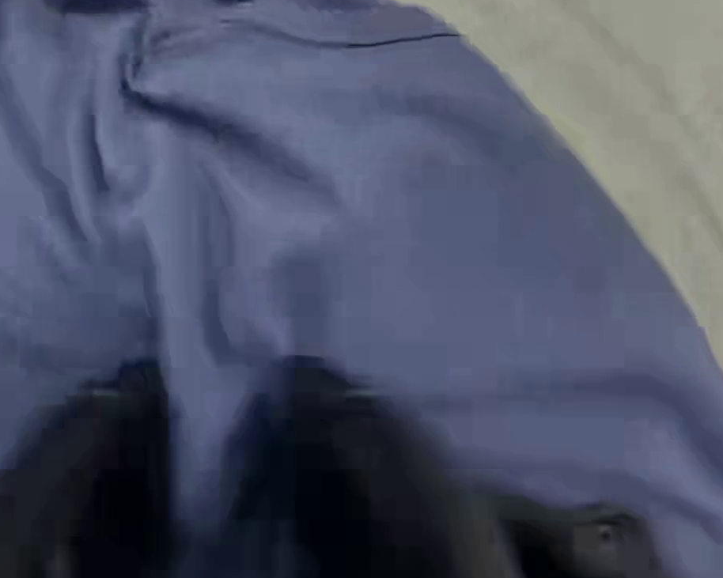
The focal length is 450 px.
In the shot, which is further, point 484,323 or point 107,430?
point 484,323

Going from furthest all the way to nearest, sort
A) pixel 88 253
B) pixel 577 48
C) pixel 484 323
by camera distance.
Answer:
1. pixel 577 48
2. pixel 484 323
3. pixel 88 253

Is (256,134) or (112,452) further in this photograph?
(256,134)

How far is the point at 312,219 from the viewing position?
110mm

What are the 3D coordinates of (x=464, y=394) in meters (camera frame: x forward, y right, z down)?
(0.111, 0.026, 0.026)

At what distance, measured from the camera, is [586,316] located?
5.01 inches

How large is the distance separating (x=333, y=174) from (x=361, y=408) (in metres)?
0.058

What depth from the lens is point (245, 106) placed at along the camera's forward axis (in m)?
0.109

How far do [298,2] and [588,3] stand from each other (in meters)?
0.186

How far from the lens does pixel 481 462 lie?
4.26 inches

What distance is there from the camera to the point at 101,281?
0.308ft

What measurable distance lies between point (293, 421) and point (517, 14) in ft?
0.658

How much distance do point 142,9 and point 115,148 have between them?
59 mm

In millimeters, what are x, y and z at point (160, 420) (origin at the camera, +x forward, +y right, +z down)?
(88, -40, 30)

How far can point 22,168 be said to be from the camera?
3.60 inches

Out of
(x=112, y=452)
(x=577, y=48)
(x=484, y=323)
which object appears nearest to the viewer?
(x=112, y=452)

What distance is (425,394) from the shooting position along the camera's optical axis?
0.354 ft

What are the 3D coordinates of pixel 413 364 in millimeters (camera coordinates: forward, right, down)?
(109, 13, 18)

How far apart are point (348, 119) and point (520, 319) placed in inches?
2.79

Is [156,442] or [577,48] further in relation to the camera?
[577,48]

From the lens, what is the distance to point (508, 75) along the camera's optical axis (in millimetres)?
165

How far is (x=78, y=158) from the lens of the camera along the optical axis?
0.097m

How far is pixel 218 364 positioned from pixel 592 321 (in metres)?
0.104
